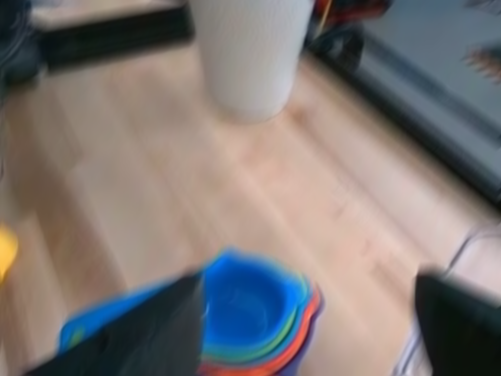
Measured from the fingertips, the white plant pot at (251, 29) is 36.1 centimeters away.
